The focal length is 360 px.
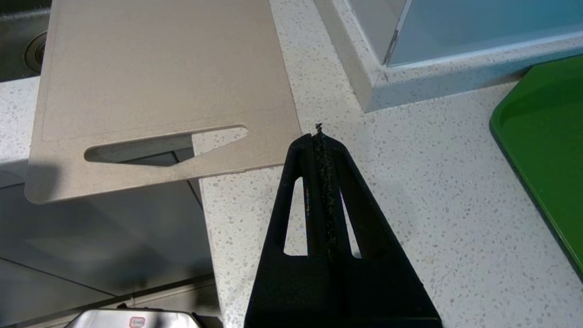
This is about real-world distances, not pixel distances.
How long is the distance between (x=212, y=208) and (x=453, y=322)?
0.21 metres

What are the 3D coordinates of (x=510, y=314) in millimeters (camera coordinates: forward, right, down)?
(288, 172, 119)

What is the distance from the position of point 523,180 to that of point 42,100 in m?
0.48

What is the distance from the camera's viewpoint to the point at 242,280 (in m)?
0.29

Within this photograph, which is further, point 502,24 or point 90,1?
point 90,1

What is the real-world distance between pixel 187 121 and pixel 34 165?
14.4 cm

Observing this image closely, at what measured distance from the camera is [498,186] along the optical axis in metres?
0.34

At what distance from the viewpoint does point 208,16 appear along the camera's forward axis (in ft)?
1.38

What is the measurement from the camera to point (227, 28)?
0.41 meters

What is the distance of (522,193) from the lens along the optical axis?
13.36 inches

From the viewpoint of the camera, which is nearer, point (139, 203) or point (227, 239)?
point (227, 239)

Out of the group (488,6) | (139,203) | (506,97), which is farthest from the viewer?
(139,203)

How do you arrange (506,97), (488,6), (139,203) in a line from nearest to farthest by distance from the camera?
(488,6) < (506,97) < (139,203)

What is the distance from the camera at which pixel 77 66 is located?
379 millimetres

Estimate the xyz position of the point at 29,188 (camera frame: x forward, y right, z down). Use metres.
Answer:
(0.318, -0.236, 0.022)

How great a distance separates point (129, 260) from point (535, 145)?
719mm

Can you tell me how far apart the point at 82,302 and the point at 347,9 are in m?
1.01

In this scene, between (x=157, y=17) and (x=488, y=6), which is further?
(x=157, y=17)

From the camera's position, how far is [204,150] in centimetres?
34.4

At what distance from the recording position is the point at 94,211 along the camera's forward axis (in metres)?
0.49

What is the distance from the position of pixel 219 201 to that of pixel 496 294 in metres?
0.24

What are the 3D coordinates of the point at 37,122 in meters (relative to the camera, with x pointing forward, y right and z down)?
(0.346, -0.250, -0.041)

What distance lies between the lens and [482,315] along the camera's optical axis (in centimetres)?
28.6
